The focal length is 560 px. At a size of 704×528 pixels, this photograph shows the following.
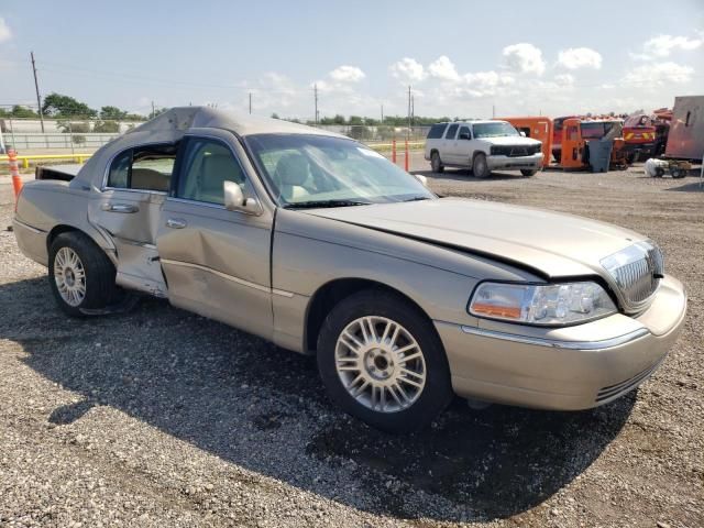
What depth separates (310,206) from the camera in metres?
3.44

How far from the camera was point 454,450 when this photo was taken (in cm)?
292

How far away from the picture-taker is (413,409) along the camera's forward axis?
2900 millimetres

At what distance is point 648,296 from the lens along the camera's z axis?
3061 millimetres

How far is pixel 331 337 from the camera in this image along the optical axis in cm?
312

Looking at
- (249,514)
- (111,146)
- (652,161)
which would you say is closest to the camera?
(249,514)

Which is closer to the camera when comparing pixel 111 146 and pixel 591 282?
pixel 591 282

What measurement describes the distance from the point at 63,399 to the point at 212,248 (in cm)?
129

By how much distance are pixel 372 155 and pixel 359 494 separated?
261 cm

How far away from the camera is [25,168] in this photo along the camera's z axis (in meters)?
20.7

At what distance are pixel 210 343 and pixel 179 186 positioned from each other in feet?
3.98

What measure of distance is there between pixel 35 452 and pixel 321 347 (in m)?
1.55

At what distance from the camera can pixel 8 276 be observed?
6.18 metres

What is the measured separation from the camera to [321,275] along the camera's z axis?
3088 millimetres

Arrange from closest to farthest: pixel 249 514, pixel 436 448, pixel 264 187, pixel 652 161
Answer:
1. pixel 249 514
2. pixel 436 448
3. pixel 264 187
4. pixel 652 161

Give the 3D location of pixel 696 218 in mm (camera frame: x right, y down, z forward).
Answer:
(6309, -835, 10312)

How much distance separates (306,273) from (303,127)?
1.71 m

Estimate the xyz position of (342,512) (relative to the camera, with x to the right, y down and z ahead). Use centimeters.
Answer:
(-4, 108, 246)

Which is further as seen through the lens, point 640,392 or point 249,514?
point 640,392

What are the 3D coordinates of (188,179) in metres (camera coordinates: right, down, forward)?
(-1.14, -0.59, 3.92)

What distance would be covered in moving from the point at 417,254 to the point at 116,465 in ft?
5.95

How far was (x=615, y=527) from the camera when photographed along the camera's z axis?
2354 mm

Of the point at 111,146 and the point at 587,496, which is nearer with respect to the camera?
the point at 587,496
